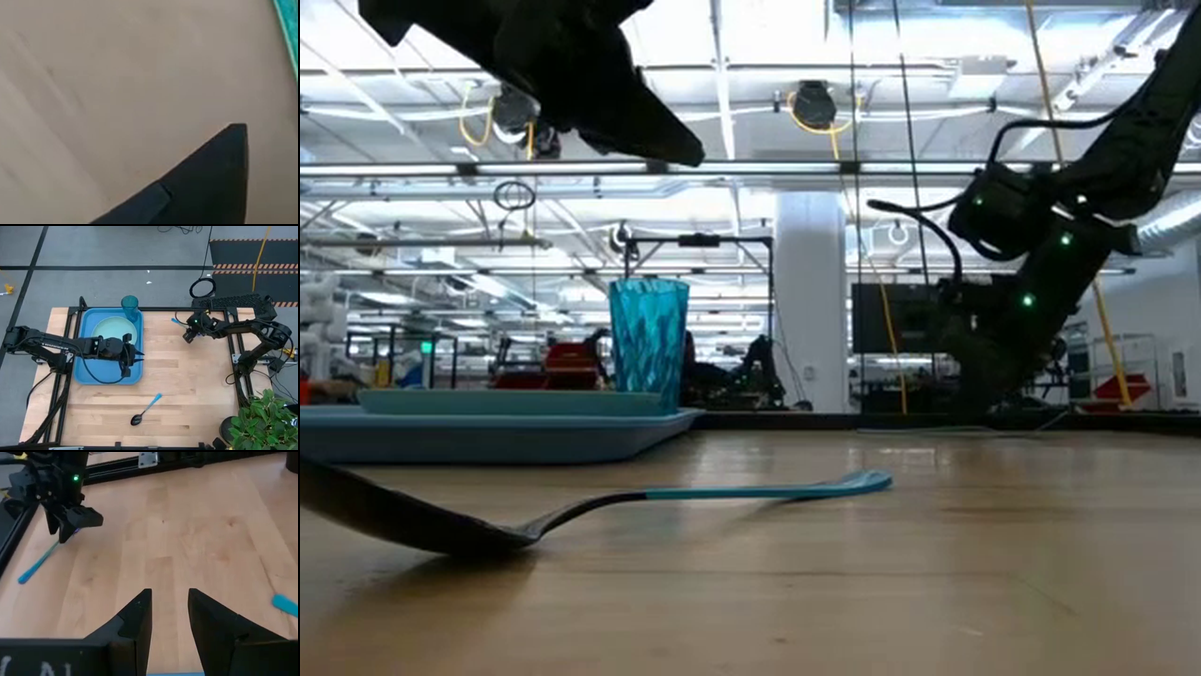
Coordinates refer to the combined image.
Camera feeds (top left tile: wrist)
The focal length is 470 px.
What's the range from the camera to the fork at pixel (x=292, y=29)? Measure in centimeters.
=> The distance from the camera to the fork at pixel (x=292, y=29) is 11.3 cm.
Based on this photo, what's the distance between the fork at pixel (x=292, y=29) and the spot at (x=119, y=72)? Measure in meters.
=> The Euclidean distance from the fork at pixel (x=292, y=29) to the spot at (x=119, y=72) measures 0.044 m.
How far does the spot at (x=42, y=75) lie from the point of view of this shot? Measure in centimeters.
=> From the lens, the spot at (x=42, y=75) is about 12.1 cm away.
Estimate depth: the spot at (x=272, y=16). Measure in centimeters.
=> Looking through the camera, the spot at (x=272, y=16) is about 11.6 cm away.
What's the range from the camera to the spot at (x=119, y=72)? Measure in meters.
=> Seen from the camera, the spot at (x=119, y=72) lies at a depth of 0.119 m.
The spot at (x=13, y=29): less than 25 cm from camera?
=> yep
